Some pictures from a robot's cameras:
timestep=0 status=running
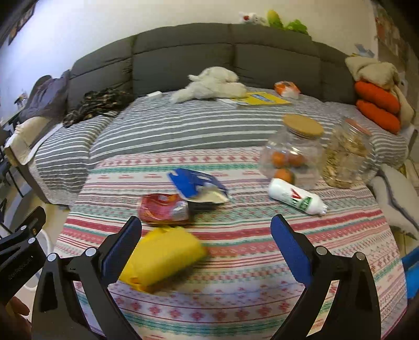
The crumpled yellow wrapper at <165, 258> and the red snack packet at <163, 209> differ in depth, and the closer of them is the crumpled yellow wrapper.
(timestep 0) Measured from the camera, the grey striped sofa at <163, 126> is 0.43 metres away.
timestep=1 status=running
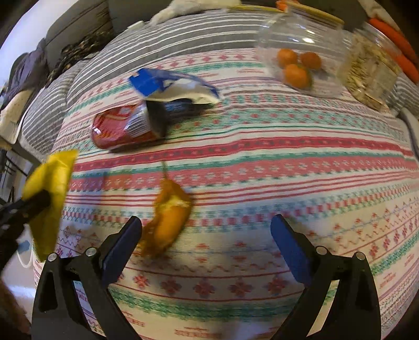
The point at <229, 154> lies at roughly 0.15 metres from the camera.
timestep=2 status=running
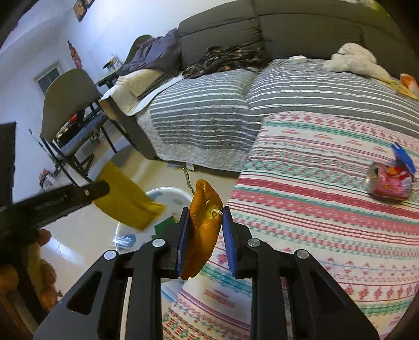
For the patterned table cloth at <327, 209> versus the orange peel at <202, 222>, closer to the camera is the orange peel.
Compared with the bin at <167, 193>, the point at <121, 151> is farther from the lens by 1.01 metres.
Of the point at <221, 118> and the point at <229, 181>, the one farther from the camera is the point at <229, 181>.
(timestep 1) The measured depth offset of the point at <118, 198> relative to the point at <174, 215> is 0.03 metres.
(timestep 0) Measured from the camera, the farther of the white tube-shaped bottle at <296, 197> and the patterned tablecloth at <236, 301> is the white tube-shaped bottle.
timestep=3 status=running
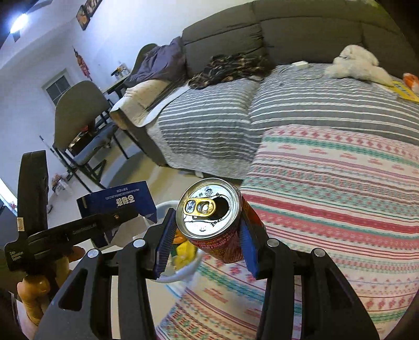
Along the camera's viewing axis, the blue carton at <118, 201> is 0.18 metres out.
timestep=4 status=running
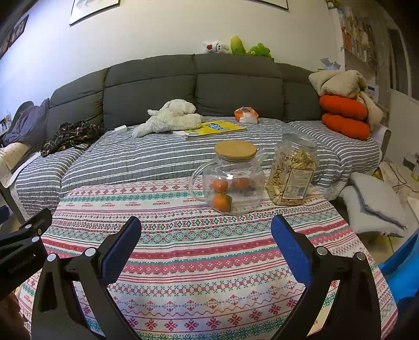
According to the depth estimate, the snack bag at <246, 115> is 0.74 metres from the camera.
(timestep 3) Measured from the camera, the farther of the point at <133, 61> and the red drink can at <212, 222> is the point at <133, 61>.
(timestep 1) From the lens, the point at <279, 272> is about 0.10 metres away.
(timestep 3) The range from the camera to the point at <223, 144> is 0.55 metres.
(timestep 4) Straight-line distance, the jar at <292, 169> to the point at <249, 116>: 0.52 metres.
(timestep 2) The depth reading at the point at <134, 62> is 0.75 metres.
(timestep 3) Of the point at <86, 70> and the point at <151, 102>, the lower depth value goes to the point at <151, 102>.
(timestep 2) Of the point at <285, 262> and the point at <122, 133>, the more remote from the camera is the point at <122, 133>.
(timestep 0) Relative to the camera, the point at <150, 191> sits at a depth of 0.31 metres.
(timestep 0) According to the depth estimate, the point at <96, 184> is 0.34 metres from the camera.
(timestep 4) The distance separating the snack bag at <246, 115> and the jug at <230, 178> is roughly 0.55 metres.
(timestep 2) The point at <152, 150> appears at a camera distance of 0.89 metres.
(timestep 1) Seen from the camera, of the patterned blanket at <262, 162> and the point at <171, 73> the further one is the point at <171, 73>.
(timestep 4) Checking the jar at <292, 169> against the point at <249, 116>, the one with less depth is the jar at <292, 169>.
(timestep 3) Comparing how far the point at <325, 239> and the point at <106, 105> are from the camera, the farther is the point at <106, 105>.
